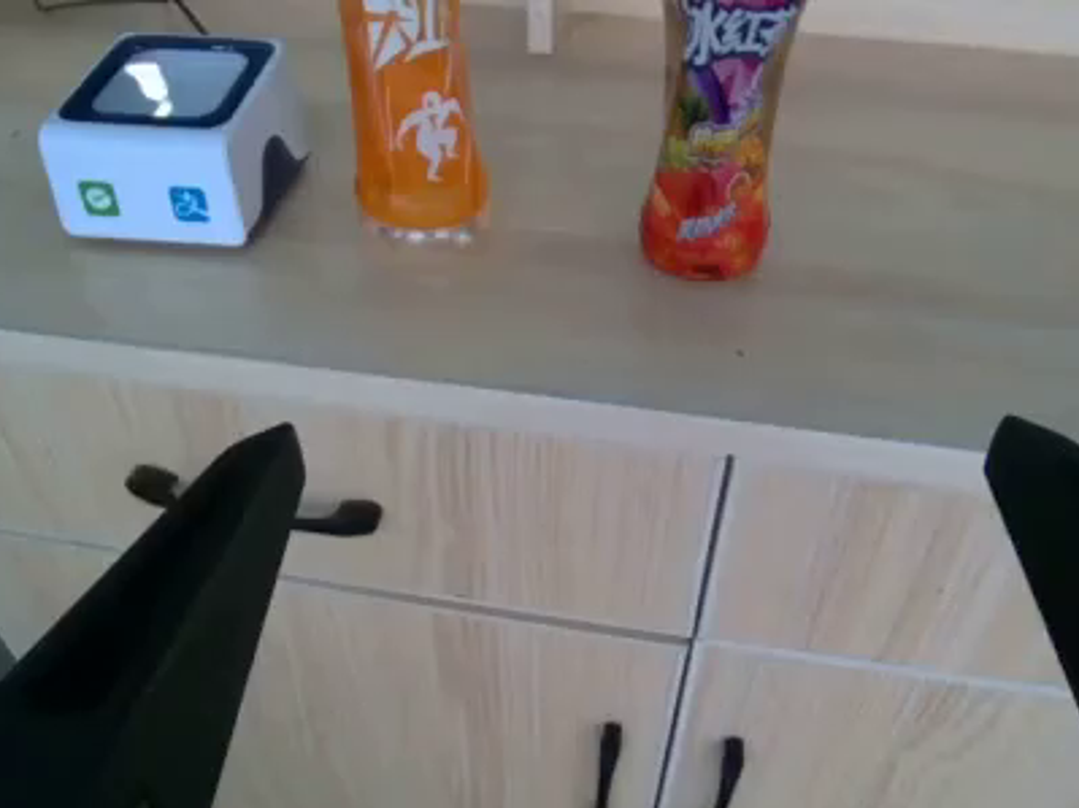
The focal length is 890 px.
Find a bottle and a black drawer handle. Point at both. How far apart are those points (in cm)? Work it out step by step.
Bottle: at (417, 158), depth ≈ 40.5 cm
Black drawer handle: at (152, 485), depth ≈ 44.0 cm
Difference in the image plane ≈ 20.5 cm
Depth difference = 44.0 − 40.5 = 3.5 cm
Total distance = √(difference in the image plane² + depth difference²) = √(20.5² + 3.5²) = 20.8 cm
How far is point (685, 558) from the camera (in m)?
0.427
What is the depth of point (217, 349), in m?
0.395
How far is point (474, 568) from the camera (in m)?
0.454
